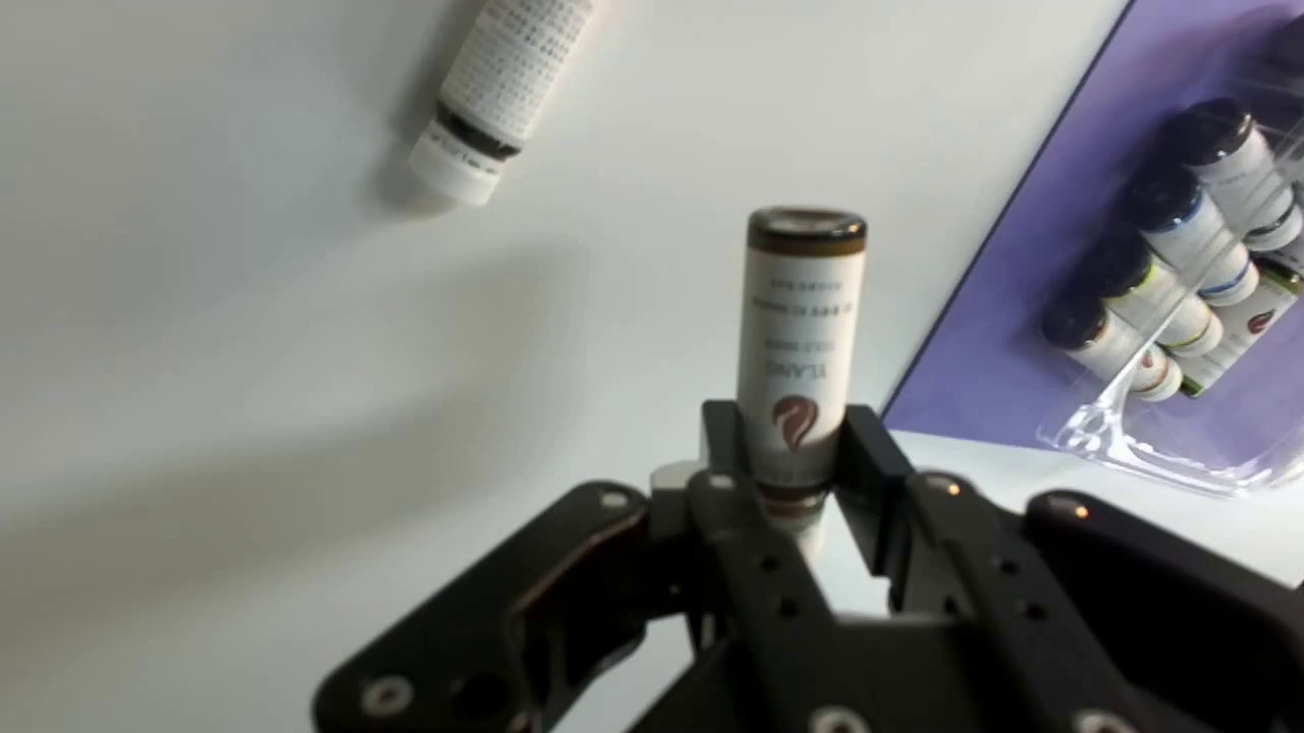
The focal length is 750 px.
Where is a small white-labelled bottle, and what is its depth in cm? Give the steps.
Location: (801, 335)
Endpoints: (783, 517), (809, 208)
Size in pixels = √((809 - 783)² + (517 - 208)²) = 310 px
Actual size ≈ 6.5 cm
Depth = focal length × actual size / size in pixels = 750 × 6.5 / 310 = 15.7 cm
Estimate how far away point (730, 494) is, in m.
0.124
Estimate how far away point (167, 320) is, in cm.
20.0
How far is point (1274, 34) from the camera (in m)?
0.263
